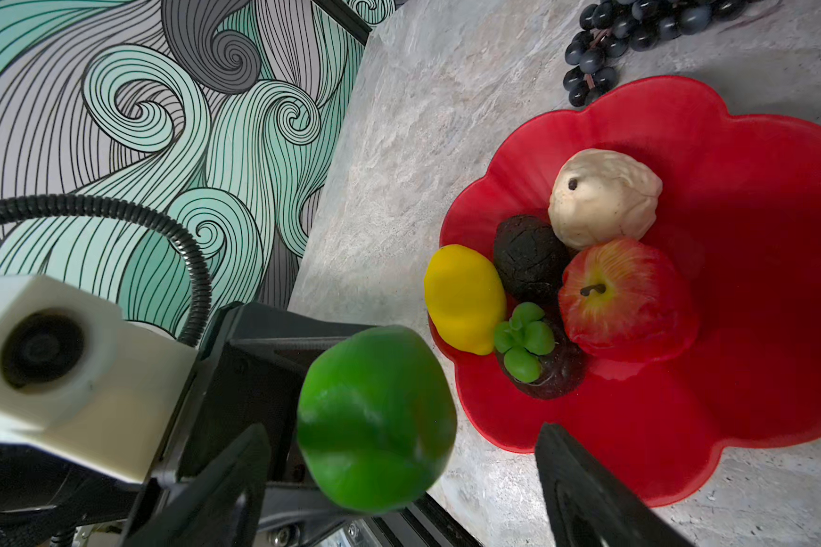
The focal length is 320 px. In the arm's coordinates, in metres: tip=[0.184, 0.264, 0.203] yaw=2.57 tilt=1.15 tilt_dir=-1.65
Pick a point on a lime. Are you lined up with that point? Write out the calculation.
Lime: pixel (377, 418)
Going straight down, the gripper lands at: (398, 442)
Gap right in the picture ~ 0.012 m, after correcting for the viewing angle (in raw pixels, the point is left of the landing spot)
Gap up in the picture ~ 0.005 m
Picture right, in the arm's axes = (cos(yaw), sin(yaw)) = (cos(2.57), sin(2.57)) = (-0.841, 0.541)
Picture up, in the arm's axes = (-sin(yaw), cos(yaw)) = (-0.541, -0.841)
Move = gap right * picture right + gap up * picture up = 0.012 * (-0.841, 0.541) + 0.005 * (-0.541, -0.841) = (-0.013, 0.002) m
Target = tip + move = (0.184, 0.264) + (-0.013, 0.002) = (0.171, 0.266) m
Length of the move = sqrt((-0.013)**2 + 0.002**2) = 0.013 m
Lined up (within 0.02 m)? 0.013 < 0.02, so yes
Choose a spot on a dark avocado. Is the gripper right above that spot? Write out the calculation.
Dark avocado: pixel (529, 258)
Going straight down, the gripper lands at: (398, 442)
Gap right in the picture ~ -0.009 m, after correcting for the viewing angle (in raw pixels, the point is right of the landing spot)
Gap up in the picture ~ 0.112 m
Picture right, in the arm's axes = (cos(yaw), sin(yaw)) = (cos(2.57), sin(2.57)) = (-0.841, 0.541)
Picture up, in the arm's axes = (-sin(yaw), cos(yaw)) = (-0.541, -0.841)
Move = gap right * picture right + gap up * picture up = -0.009 * (-0.841, 0.541) + 0.112 * (-0.541, -0.841) = (-0.053, -0.099) m
Target = tip + move = (0.184, 0.264) + (-0.053, -0.099) = (0.131, 0.165) m
Length of the move = sqrt((-0.053)**2 + (-0.099)**2) = 0.112 m
Lined up (within 0.02 m)? 0.112 >= 0.02, so no
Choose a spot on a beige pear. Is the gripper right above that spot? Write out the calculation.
Beige pear: pixel (604, 204)
Going straight down, the gripper lands at: (398, 442)
Gap right in the picture ~ 0.049 m
Gap up in the picture ~ 0.117 m
Picture right, in the arm's axes = (cos(yaw), sin(yaw)) = (cos(2.57), sin(2.57)) = (-0.841, 0.541)
Picture up, in the arm's axes = (-sin(yaw), cos(yaw)) = (-0.541, -0.841)
Move = gap right * picture right + gap up * picture up = 0.049 * (-0.841, 0.541) + 0.117 * (-0.541, -0.841) = (-0.105, -0.072) m
Target = tip + move = (0.184, 0.264) + (-0.105, -0.072) = (0.079, 0.192) m
Length of the move = sqrt((-0.105)**2 + (-0.072)**2) = 0.127 m
Lined up (within 0.02 m)? 0.127 >= 0.02, so no
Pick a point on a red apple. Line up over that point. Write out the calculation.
Red apple: pixel (627, 295)
Going straight down, the gripper lands at: (398, 442)
Gap right in the picture ~ 0.045 m
Gap up in the picture ~ 0.066 m
Picture right, in the arm's axes = (cos(yaw), sin(yaw)) = (cos(2.57), sin(2.57)) = (-0.841, 0.541)
Picture up, in the arm's axes = (-sin(yaw), cos(yaw)) = (-0.541, -0.841)
Move = gap right * picture right + gap up * picture up = 0.045 * (-0.841, 0.541) + 0.066 * (-0.541, -0.841) = (-0.074, -0.031) m
Target = tip + move = (0.184, 0.264) + (-0.074, -0.031) = (0.110, 0.233) m
Length of the move = sqrt((-0.074)**2 + (-0.031)**2) = 0.080 m
Lined up before moving (within 0.02 m)? 0.080 >= 0.02, so no
